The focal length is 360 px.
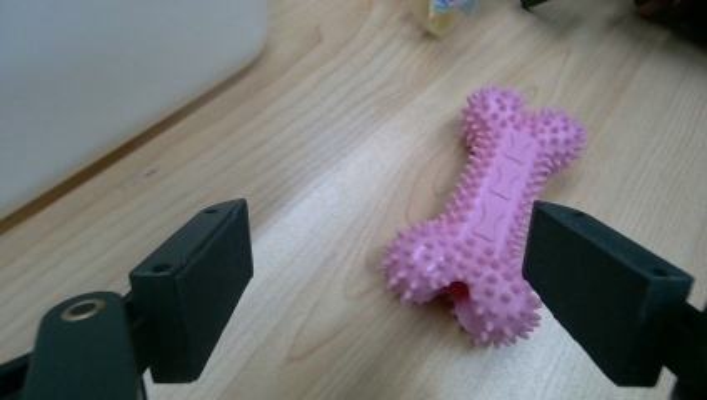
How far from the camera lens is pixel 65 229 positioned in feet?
0.51

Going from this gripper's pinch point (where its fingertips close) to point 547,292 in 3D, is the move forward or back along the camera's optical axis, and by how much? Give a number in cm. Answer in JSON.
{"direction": "back", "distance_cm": 2.8}

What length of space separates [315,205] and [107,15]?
10.4 centimetres

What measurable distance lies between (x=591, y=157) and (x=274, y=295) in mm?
177

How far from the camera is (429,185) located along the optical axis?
176 millimetres

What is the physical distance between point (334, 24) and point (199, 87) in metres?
0.10

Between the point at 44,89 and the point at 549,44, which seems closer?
the point at 44,89

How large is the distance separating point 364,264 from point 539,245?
79 millimetres

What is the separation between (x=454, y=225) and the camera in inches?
5.37

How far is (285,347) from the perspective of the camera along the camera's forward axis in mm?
136

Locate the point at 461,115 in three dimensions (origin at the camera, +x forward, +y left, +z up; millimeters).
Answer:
(182, -54, 43)

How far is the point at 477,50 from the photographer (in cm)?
23.0

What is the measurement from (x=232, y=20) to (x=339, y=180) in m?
0.09

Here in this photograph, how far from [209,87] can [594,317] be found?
0.18 meters

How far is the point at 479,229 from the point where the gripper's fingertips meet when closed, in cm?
4.2

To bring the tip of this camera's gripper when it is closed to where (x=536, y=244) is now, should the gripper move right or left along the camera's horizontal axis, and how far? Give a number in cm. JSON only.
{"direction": "right", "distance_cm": 3.5}

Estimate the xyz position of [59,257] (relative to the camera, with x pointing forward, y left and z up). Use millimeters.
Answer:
(148, 121, -24)

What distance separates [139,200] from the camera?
0.16m

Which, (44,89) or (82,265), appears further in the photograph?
(82,265)

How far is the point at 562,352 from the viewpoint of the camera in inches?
5.60

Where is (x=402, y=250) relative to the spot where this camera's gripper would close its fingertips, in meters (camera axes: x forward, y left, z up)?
(0.019, -0.008, -0.011)

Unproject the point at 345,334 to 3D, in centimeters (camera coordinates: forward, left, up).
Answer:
(14.0, 0.3, -5.2)

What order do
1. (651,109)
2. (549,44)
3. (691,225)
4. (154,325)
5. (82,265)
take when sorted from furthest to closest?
(549,44)
(651,109)
(691,225)
(82,265)
(154,325)

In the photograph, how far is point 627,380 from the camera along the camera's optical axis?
6.6 cm

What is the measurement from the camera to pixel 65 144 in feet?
0.47

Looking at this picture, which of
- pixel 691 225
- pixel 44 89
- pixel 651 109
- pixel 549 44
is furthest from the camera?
pixel 549 44
